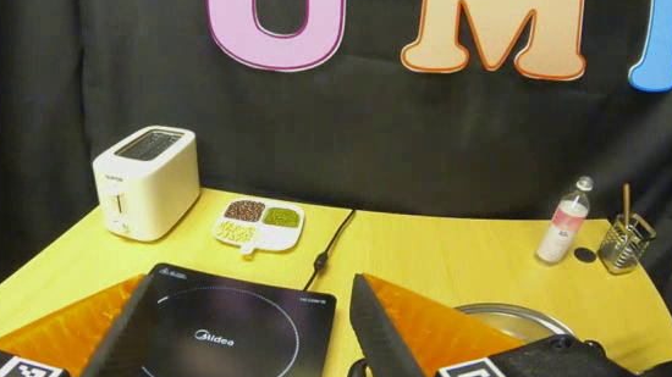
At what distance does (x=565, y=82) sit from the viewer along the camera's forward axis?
0.596 metres

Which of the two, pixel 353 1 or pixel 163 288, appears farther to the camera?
pixel 353 1

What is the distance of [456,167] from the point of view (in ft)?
2.357

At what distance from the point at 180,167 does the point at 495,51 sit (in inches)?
23.33

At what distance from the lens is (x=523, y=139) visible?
2.222 ft

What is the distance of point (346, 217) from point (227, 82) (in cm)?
36.9

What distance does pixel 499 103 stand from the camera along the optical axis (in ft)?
2.089

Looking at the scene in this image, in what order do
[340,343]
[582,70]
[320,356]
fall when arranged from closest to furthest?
[320,356] < [340,343] < [582,70]

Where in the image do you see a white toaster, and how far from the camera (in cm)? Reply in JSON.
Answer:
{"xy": [146, 183], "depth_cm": 55.8}

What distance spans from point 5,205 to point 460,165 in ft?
3.012

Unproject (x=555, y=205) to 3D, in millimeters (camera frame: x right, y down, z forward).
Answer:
(477, 67, 755)

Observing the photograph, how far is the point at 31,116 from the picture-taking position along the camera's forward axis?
0.599 metres

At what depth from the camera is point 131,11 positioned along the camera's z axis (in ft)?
1.967

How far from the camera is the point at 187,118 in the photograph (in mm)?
719

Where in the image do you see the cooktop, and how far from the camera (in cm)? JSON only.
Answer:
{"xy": [219, 372], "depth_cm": 37.6}

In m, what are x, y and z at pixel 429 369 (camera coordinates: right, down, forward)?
(0.028, 0.058, 0.096)

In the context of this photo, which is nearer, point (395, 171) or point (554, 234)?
point (554, 234)

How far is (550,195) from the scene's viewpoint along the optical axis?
741mm

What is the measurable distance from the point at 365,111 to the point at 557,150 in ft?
1.307
